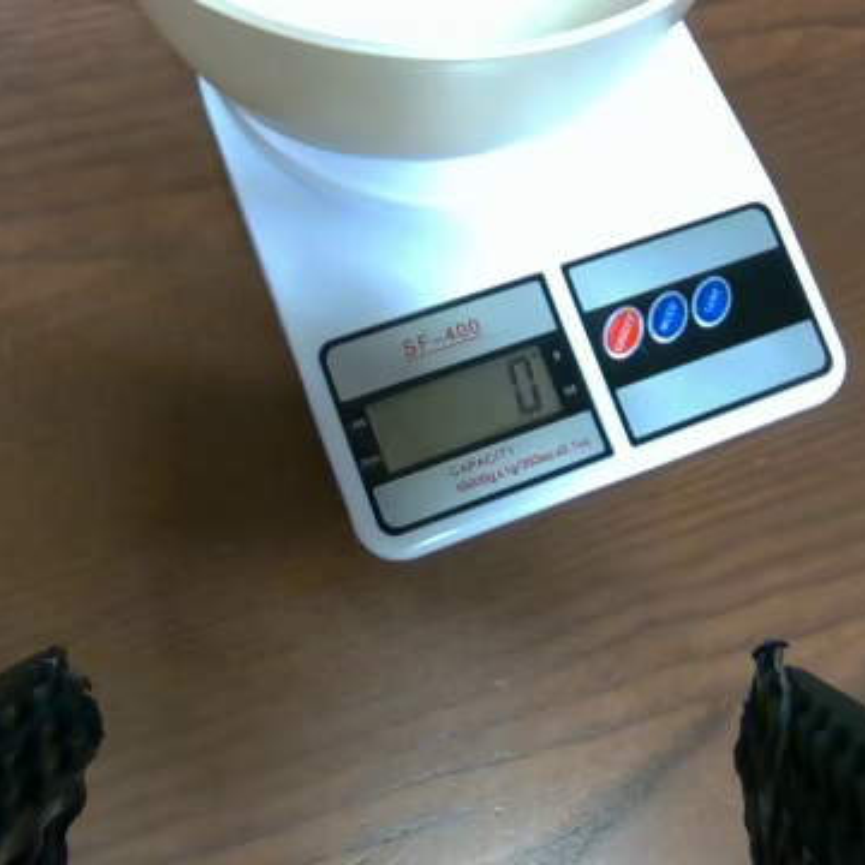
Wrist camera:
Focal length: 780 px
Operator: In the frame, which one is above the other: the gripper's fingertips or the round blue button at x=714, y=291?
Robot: The round blue button at x=714, y=291
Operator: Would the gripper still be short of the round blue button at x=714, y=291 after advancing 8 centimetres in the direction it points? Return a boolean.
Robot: True
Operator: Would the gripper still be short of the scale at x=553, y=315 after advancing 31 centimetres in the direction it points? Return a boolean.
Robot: False
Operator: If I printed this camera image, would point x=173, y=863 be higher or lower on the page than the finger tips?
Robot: Lower
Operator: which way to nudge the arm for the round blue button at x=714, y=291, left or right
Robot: Right
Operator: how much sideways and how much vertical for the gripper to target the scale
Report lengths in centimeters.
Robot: 3.7 centimetres right / 0.5 centimetres up
